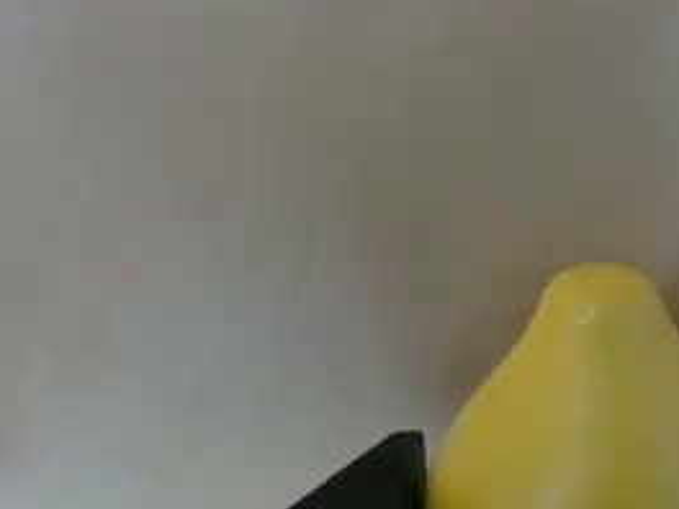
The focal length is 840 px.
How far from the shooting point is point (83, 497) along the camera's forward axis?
11.2cm

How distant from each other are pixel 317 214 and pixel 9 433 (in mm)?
49

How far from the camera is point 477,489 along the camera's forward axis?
0.079 meters

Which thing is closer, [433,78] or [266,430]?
[433,78]

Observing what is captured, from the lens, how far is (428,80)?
0.259 ft

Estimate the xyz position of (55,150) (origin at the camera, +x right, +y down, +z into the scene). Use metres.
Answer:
(-0.026, -0.010, 0.087)

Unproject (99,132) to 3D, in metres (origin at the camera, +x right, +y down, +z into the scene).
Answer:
(-0.022, -0.011, 0.086)

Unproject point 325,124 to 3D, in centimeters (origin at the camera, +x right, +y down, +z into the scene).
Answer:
(-0.1, -1.2, 8.2)

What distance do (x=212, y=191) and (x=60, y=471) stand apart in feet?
0.149

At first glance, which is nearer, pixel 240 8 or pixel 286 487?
pixel 240 8

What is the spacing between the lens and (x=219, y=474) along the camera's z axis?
0.107 meters

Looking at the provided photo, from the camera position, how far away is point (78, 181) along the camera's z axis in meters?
0.088

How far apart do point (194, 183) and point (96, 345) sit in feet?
0.080

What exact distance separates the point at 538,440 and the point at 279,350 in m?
0.033

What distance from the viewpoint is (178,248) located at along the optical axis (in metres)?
0.091

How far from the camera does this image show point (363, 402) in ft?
0.325

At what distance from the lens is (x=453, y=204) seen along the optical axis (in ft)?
0.278

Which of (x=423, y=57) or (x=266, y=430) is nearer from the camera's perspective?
(x=423, y=57)

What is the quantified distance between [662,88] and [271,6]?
37mm

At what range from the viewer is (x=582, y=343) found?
3.01 inches

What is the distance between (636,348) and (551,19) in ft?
0.103
